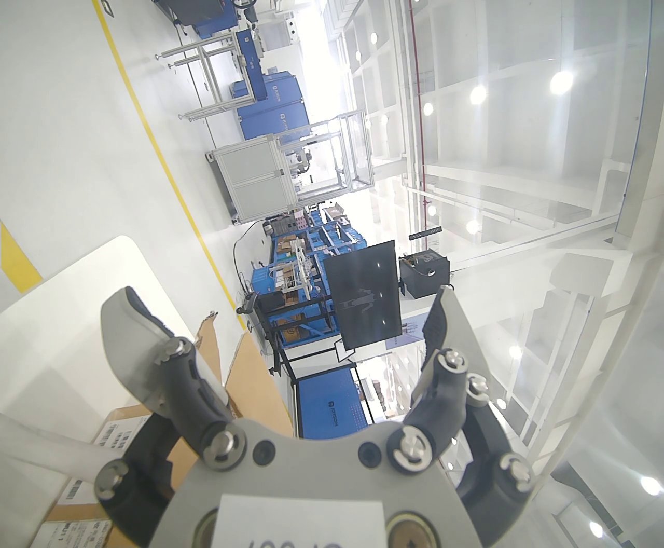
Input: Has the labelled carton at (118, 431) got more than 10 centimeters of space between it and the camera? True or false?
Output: true
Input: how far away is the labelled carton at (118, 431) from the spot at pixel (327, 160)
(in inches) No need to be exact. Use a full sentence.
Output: The spot at pixel (327, 160) and the labelled carton at (118, 431) are 220 inches apart.
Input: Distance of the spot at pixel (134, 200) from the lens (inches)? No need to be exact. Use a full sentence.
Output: Relative to the camera, the spot at pixel (134, 200) sits at a depth of 56 inches.
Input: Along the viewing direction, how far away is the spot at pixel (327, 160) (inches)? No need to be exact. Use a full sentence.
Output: From the lens, the spot at pixel (327, 160) is about 204 inches away.
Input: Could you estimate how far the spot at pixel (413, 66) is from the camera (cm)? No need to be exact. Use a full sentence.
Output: Looking through the camera, the spot at pixel (413, 66) is about 590 centimeters away.
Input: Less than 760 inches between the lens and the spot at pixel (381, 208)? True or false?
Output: true
